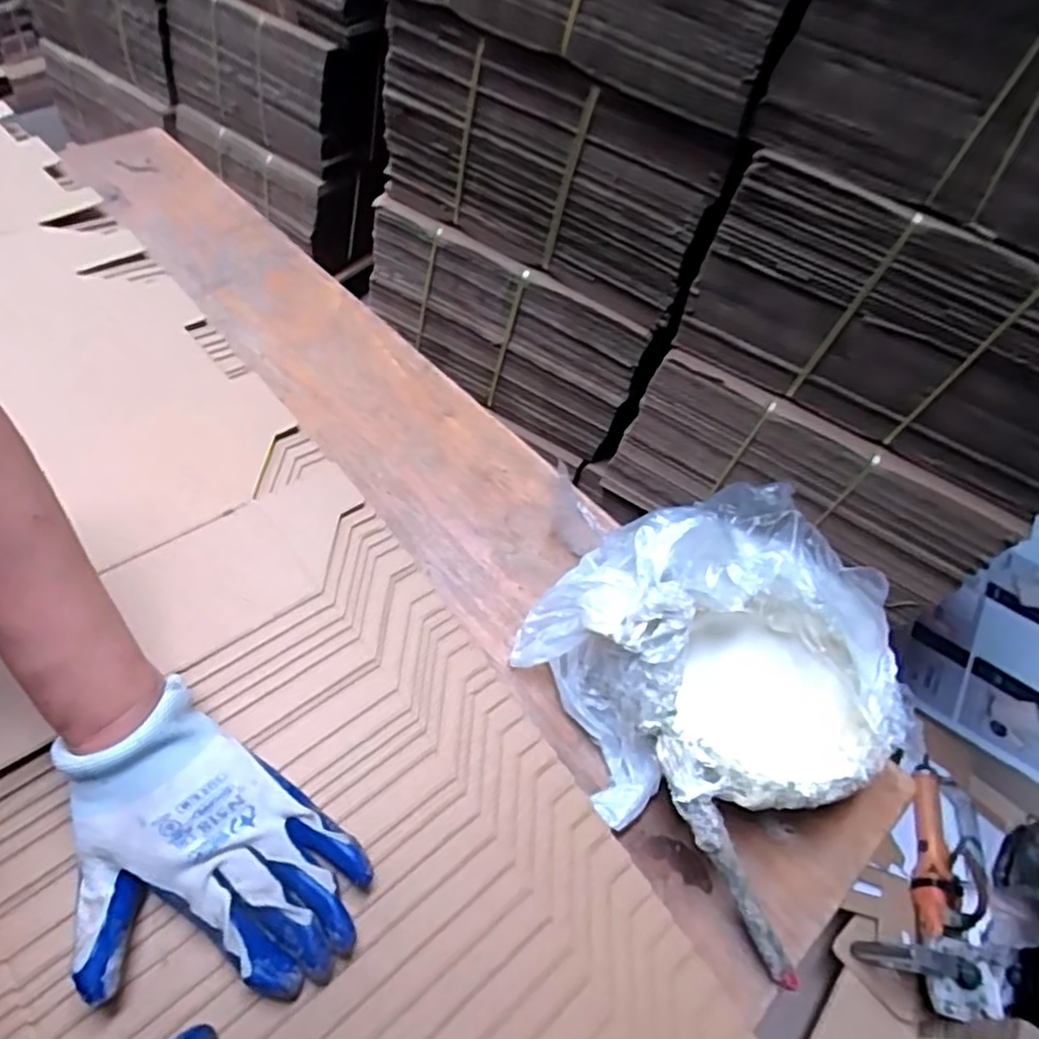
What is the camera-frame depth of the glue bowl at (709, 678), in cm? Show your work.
Edges: (508, 656), (894, 656)
Actual span across the line of sight ≈ 29.1 cm
Apparent span = 894 - 508 = 386 px
Focal length ≈ 680 px
Depth = focal length * actual span / apparent span = 680 * 29.1 / 386 = 51.3 cm
